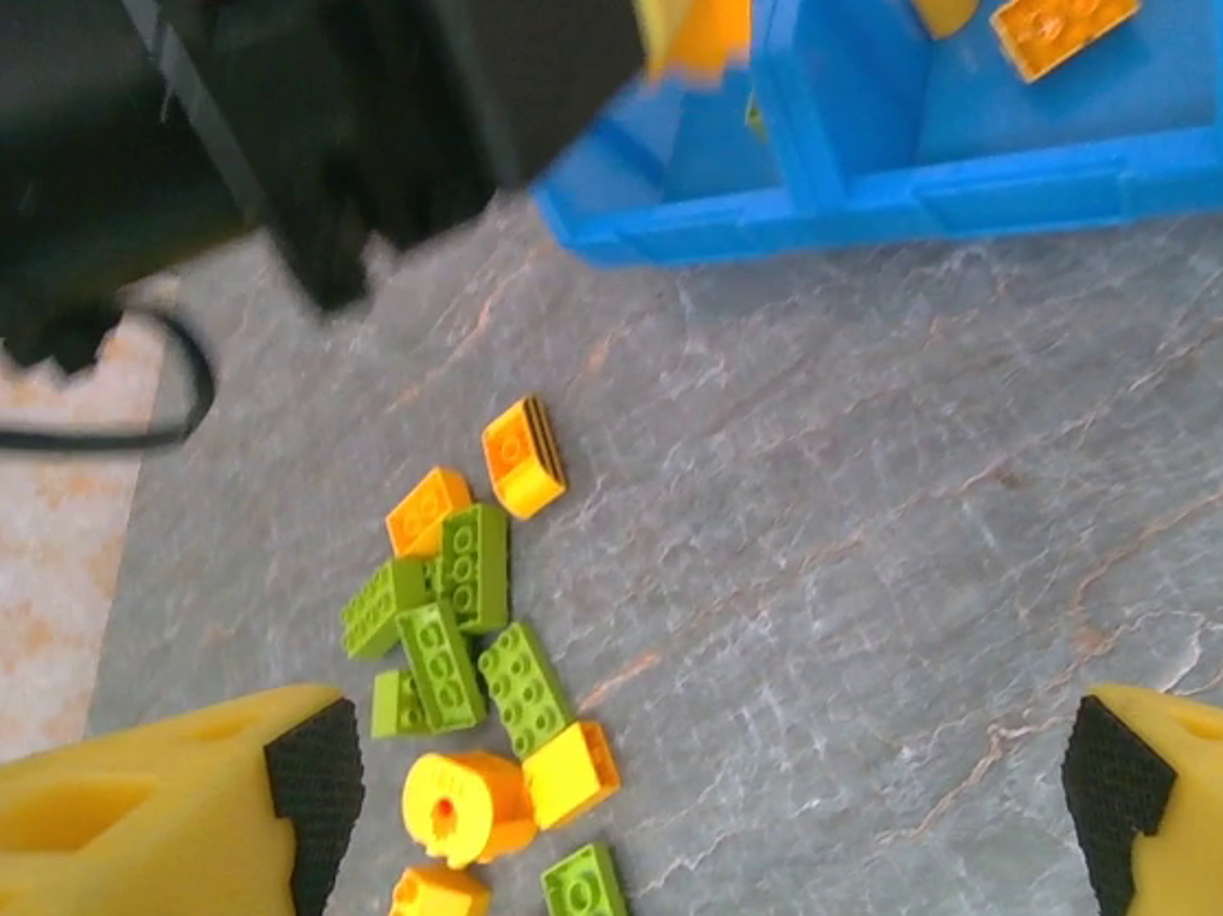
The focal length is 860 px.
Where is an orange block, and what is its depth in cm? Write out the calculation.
Pixel: (443, 494)
Opposite edges: (395, 553), (464, 479)
Size in the image = √((464 - 395)² + (553 - 479)²) = 101 px
Physical size ≈ 5.7 cm
Depth = focal length × physical size / size in the image = 860 × 5.7 / 101 = 48.5 cm
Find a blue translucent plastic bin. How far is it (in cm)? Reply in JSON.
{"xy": [906, 134], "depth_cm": 38.3}
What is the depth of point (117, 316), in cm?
14.5
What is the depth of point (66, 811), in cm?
7.0
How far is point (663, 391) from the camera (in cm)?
44.0
